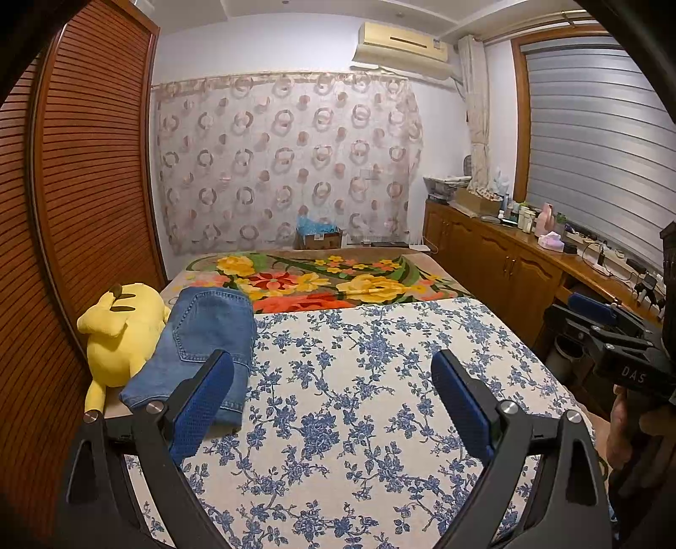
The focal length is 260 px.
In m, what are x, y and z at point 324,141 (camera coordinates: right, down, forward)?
(-0.057, -1.141, 1.869)

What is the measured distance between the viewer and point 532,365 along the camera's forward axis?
0.352 meters

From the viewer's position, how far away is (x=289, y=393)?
33.1 cm

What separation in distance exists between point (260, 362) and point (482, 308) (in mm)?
483

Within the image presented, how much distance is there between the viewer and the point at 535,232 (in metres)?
1.358

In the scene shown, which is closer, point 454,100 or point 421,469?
point 421,469

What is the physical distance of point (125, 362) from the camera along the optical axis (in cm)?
45.2

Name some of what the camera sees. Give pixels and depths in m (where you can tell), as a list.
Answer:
- bright floral blanket (330, 283): 1.214 m
- slatted wooden wardrobe (63, 210)
- yellow plush toy (118, 333): 0.446 m
- blue-flowered sheet (359, 380): 0.356 m

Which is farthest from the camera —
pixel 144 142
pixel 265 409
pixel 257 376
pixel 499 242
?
pixel 499 242

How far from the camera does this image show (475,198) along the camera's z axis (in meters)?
1.650

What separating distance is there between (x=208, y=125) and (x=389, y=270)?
174.5 cm

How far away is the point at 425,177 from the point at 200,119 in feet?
6.517

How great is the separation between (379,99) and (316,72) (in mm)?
569

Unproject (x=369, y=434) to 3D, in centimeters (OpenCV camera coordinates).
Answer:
(4.6, 18.1, 27.5)

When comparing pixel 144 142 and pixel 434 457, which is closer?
pixel 434 457

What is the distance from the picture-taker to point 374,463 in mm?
238

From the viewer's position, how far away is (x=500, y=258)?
1.431 m

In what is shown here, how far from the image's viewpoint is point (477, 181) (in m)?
1.817
